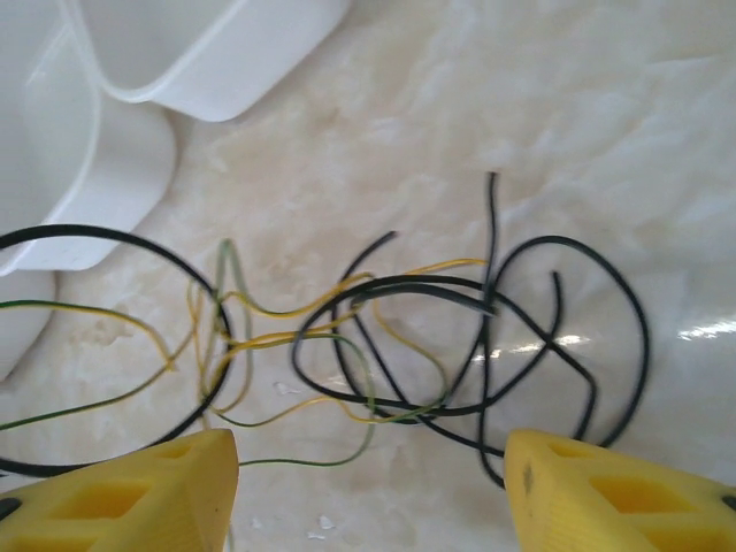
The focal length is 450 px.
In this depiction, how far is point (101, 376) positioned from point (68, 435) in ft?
0.196

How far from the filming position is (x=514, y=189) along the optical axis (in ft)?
0.666

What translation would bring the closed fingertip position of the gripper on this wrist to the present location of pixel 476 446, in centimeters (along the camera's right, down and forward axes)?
(4.7, 3.8, 10.6)

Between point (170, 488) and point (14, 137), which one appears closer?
point (170, 488)

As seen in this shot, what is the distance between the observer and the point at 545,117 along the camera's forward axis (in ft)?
0.653

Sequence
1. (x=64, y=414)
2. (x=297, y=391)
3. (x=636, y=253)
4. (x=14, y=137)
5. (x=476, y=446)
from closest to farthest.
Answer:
1. (x=636, y=253)
2. (x=476, y=446)
3. (x=297, y=391)
4. (x=64, y=414)
5. (x=14, y=137)

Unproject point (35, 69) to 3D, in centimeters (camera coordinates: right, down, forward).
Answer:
(-29.7, -18.8, 39.8)

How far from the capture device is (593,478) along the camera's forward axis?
0.228ft

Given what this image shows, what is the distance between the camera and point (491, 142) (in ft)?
0.687

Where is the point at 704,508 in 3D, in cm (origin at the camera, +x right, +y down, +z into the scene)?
(4.6, 3.1, 6.1)

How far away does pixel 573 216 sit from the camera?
0.190m

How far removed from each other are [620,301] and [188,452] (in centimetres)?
16.8

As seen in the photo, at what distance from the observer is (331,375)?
0.239 m

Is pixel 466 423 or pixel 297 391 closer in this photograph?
pixel 466 423

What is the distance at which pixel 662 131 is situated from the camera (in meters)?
0.178

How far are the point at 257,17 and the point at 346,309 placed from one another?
0.148 m

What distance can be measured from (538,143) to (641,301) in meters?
0.080

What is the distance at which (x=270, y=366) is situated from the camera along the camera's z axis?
0.846 ft

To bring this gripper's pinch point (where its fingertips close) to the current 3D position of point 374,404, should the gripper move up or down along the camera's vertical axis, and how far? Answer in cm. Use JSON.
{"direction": "down", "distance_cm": 2.6}

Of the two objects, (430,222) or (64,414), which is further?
(64,414)

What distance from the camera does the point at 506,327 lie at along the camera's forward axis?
0.654 feet

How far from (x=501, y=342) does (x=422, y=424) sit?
0.179 ft

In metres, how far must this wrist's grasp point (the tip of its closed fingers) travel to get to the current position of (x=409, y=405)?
0.125

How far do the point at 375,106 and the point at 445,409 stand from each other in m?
0.159

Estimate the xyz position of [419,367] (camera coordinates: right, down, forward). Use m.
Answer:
(0.024, 0.041, 0.217)

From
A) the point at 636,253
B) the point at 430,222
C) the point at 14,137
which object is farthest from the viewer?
the point at 14,137

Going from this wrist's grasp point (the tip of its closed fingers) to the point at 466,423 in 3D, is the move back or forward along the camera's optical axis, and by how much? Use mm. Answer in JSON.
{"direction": "forward", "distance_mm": 111}
